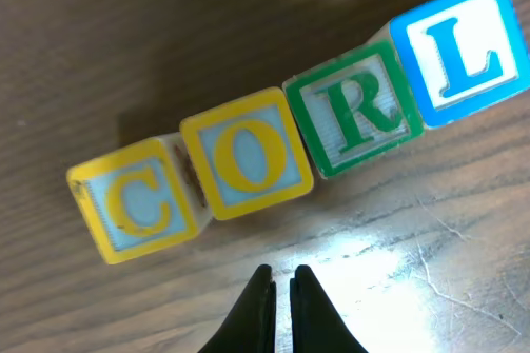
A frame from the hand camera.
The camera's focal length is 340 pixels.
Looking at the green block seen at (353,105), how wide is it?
3.0 cm.
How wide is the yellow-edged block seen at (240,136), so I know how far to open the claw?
2.9 cm.
